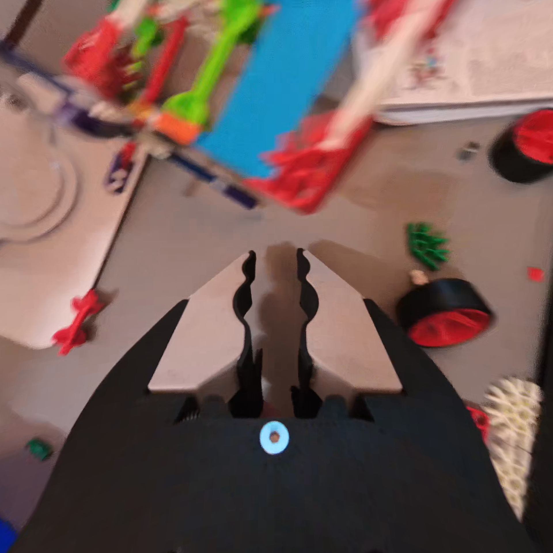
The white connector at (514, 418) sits 5.3 inches from the camera.
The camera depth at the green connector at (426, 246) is 6.2 inches.
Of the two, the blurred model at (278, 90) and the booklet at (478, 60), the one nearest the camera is the blurred model.
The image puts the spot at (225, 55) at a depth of 3.6 inches.
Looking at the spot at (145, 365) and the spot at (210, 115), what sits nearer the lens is the spot at (145, 365).
